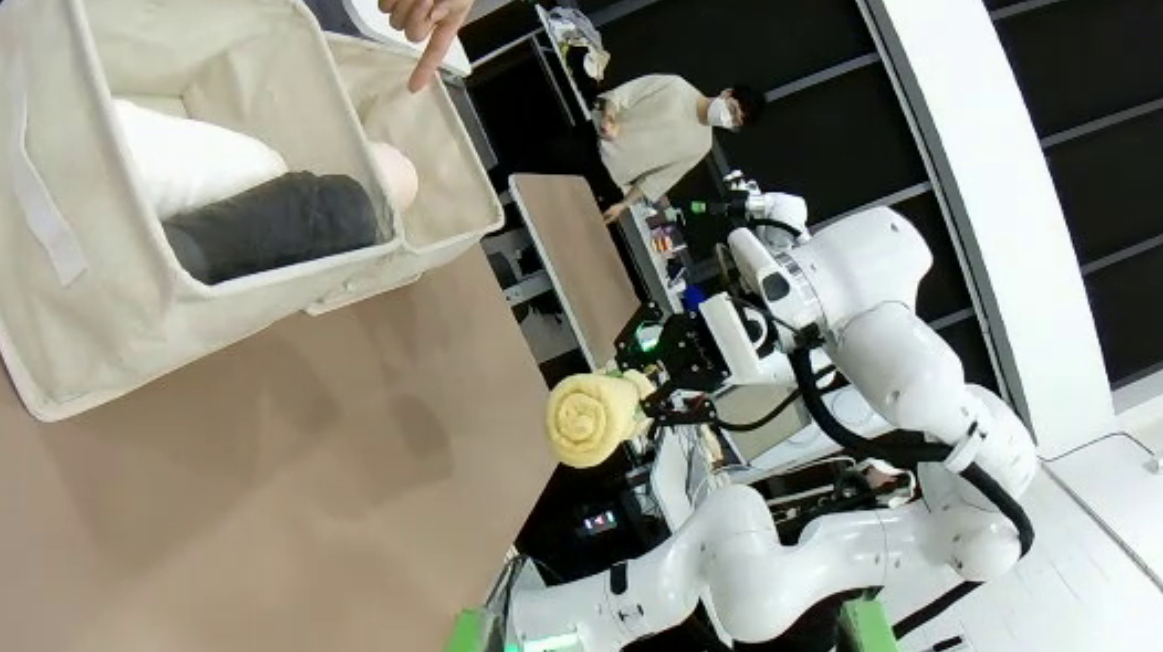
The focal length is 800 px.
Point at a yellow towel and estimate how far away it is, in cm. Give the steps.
Location: (591, 409)
Edge pixels: (597, 373), (601, 459)
Size in the image = √((601 − 597)² + (459 − 373)²) = 86 px
Real size ≈ 7.7 cm
Distance = focal length × real size / size in the image = 800 × 7.7 / 86 = 71.6 cm
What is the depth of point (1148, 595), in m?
2.96
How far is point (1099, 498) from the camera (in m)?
3.73
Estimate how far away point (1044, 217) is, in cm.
389.3
